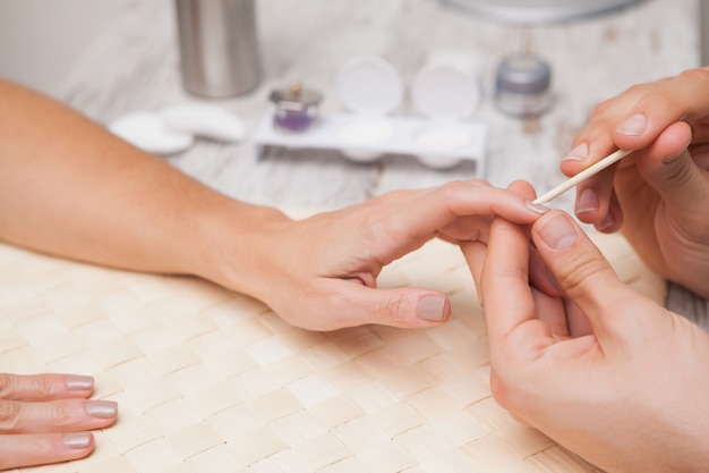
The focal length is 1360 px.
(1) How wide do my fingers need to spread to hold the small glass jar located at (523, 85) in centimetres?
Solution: 4.0 cm, roughly.
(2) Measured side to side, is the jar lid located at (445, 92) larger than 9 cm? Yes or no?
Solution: No.
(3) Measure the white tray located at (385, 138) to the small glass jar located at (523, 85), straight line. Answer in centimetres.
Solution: They're about 11.7 cm apart.
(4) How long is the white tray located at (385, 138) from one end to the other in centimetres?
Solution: It measures roughly 15.9 cm.
